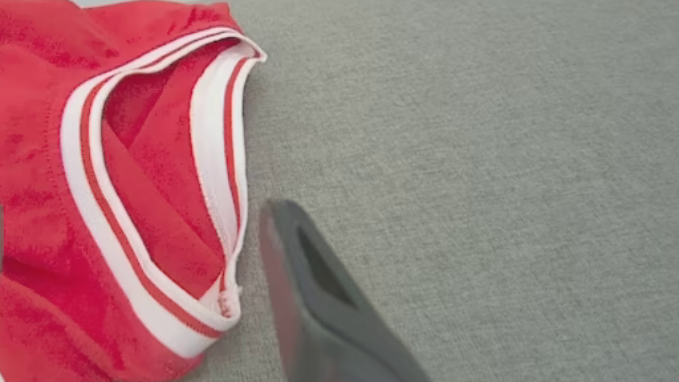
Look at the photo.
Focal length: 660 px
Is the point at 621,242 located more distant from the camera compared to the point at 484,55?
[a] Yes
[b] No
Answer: [b] No
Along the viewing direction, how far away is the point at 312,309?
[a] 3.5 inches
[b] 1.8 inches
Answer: [a] 3.5 inches
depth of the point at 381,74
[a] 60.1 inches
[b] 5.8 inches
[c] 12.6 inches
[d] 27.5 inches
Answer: [c] 12.6 inches
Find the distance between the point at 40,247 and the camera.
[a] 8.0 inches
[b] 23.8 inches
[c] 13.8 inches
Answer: [a] 8.0 inches
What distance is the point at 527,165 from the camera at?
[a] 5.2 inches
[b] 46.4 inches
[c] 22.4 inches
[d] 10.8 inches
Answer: [d] 10.8 inches
